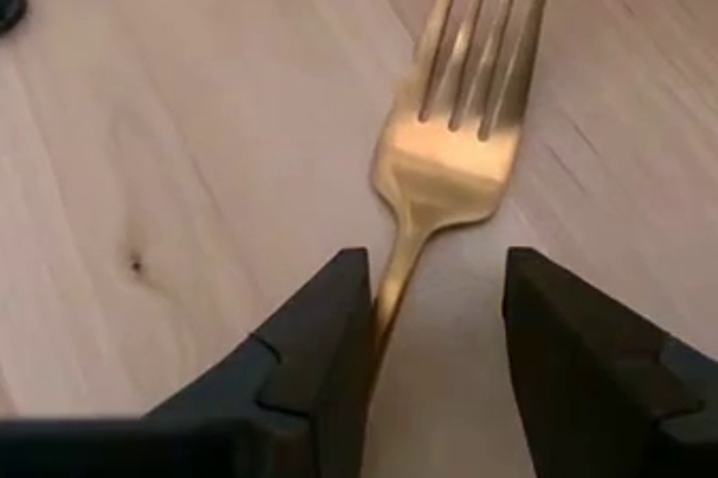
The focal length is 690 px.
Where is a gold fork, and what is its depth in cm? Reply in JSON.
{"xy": [455, 117], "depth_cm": 12.2}
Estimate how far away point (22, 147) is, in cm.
13.4
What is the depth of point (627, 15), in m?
0.127
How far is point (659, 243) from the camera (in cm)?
11.5
